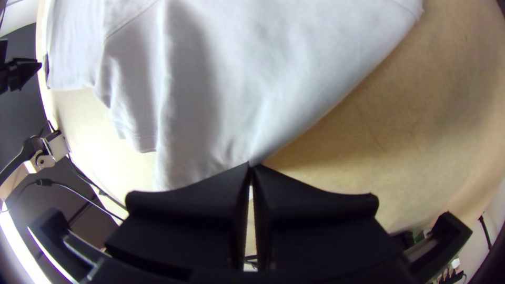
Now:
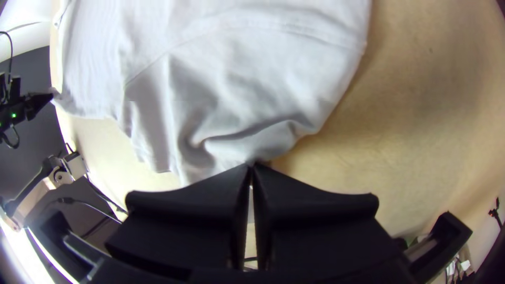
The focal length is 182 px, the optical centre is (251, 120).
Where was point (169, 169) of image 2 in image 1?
[155, 148]
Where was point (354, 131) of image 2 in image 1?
[396, 108]
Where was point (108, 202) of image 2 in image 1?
[91, 184]
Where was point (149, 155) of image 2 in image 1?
[131, 130]
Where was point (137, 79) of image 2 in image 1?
[122, 30]
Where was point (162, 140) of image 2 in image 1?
[151, 110]
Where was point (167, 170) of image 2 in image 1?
[153, 149]
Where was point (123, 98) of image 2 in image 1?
[103, 55]
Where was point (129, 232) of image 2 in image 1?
on the gripper
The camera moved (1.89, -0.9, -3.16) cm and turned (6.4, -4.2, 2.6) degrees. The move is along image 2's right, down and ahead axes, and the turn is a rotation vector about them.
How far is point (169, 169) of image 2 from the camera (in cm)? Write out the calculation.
Same point in image 1: (155, 148)
Lens distortion: too large to triangulate
Depth ≈ 15.6 cm
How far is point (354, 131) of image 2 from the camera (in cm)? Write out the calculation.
Same point in image 1: (396, 108)
Lens distortion: too large to triangulate
Depth ≈ 10.1 cm
